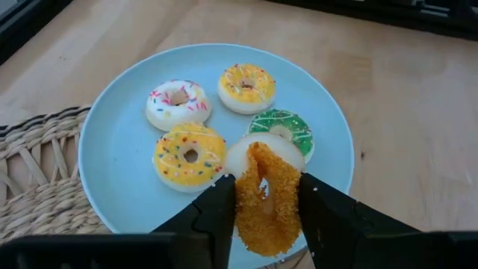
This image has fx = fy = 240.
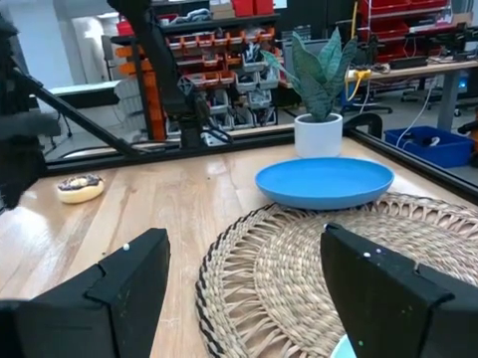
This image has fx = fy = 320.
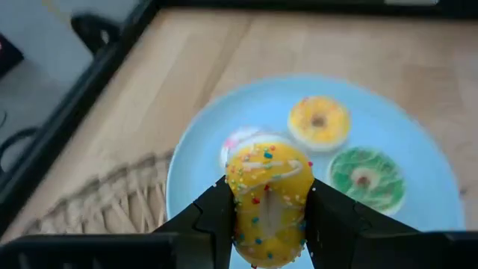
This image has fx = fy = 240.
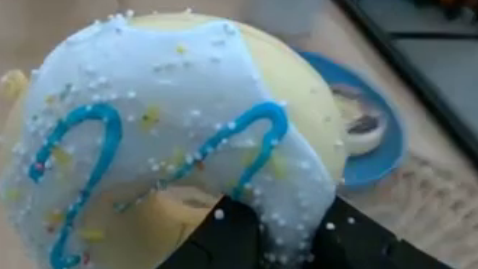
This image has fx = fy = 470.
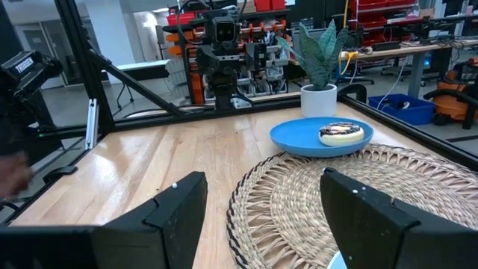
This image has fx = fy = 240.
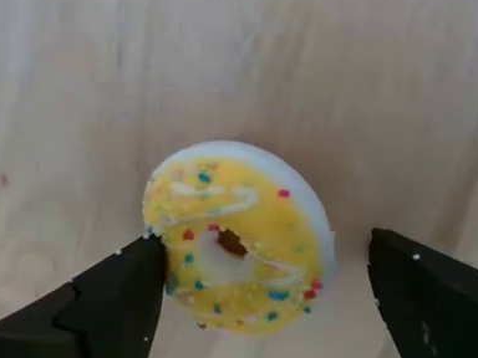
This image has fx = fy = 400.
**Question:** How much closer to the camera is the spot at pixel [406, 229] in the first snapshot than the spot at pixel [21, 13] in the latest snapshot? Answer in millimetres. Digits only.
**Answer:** 45

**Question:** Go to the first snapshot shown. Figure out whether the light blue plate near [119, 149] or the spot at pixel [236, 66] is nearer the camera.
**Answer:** light blue plate near [119, 149]

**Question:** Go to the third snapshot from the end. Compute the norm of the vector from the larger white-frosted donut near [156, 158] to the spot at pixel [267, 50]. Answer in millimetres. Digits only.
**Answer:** 29

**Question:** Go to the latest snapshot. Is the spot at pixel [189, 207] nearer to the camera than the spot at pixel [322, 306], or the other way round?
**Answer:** spot at pixel [189, 207]

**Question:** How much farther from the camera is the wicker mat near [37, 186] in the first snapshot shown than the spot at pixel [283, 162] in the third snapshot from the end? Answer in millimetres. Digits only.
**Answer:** 67

